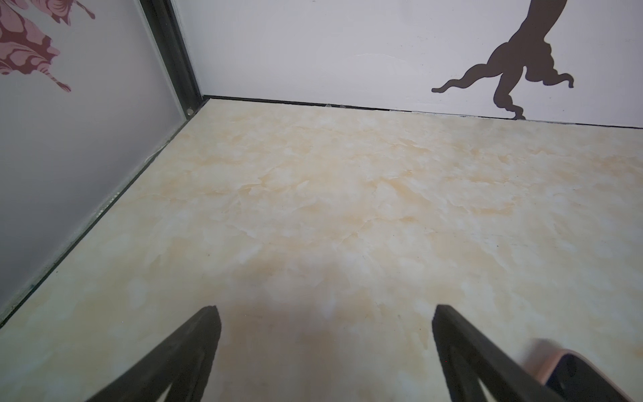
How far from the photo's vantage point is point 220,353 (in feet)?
0.498

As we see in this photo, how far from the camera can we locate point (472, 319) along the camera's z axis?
0.575ft

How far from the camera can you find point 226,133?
13.03 inches

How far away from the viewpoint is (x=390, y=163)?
0.989 feet

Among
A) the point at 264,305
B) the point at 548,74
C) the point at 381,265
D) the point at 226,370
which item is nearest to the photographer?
the point at 226,370

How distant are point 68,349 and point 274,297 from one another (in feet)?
0.439

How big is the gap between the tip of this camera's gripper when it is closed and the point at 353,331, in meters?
0.086

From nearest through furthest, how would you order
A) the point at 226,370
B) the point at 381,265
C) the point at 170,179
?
the point at 226,370 < the point at 381,265 < the point at 170,179

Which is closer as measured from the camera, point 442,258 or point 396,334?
point 396,334

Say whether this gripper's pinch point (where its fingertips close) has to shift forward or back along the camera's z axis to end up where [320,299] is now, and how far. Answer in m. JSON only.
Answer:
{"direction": "forward", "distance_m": 0.084}

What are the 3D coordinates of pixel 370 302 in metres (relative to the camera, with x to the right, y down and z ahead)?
(0.037, 0.082, 0.180)

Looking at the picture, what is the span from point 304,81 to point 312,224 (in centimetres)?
29.6

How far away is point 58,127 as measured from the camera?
0.247 metres

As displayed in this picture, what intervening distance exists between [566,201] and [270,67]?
46.9cm

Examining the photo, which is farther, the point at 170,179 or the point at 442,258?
the point at 170,179

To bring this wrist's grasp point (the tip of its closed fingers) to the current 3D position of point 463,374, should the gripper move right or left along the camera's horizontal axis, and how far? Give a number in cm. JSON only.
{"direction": "right", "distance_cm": 5.0}

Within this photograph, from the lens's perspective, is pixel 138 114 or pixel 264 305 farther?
pixel 138 114

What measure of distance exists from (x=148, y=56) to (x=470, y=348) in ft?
1.638

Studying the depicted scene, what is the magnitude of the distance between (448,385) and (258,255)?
0.519 ft

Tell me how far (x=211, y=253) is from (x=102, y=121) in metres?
0.250

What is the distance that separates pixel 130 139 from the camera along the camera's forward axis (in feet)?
1.093

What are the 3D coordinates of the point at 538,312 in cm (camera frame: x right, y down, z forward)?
(17.3, 9.1, 18.2)

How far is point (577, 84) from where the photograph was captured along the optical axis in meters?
0.409

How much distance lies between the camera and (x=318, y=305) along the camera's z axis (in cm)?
17.6

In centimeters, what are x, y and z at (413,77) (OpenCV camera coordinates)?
(16.2, -19.5, 40.8)

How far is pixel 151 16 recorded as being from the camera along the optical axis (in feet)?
1.124

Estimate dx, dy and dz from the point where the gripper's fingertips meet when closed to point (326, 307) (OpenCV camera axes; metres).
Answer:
(0.002, 0.033, 0.081)
